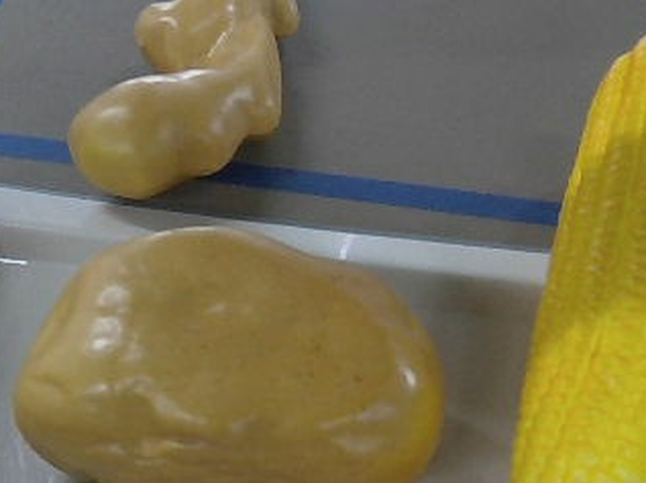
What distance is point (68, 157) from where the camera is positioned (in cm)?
29.6

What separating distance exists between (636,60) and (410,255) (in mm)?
75

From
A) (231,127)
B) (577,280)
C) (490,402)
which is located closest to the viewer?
(577,280)

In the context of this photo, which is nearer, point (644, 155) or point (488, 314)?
point (644, 155)

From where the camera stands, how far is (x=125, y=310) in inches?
7.42

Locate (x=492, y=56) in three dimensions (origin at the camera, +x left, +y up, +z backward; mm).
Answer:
(-57, 63, -336)

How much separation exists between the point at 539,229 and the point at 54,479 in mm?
154

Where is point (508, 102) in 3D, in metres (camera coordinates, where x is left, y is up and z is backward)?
(-0.060, 0.045, -0.320)

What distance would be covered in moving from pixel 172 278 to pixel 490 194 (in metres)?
0.130

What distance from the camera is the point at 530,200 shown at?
29.2cm

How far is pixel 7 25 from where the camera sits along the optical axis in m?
0.340

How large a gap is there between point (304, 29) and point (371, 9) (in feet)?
0.089

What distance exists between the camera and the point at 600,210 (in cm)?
22.1

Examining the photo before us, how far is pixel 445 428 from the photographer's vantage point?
235 mm

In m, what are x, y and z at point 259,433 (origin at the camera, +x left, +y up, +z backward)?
(0.012, -0.036, -0.177)

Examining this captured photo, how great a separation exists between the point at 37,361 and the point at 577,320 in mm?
114

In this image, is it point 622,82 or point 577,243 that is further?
point 622,82

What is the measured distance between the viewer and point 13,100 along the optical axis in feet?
1.025

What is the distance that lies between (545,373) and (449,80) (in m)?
0.147

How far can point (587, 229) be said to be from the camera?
8.66 inches

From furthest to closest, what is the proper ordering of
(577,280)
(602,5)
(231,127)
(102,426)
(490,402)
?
1. (602,5)
2. (231,127)
3. (490,402)
4. (577,280)
5. (102,426)

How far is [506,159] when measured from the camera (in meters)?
0.303

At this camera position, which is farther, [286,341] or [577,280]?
[577,280]
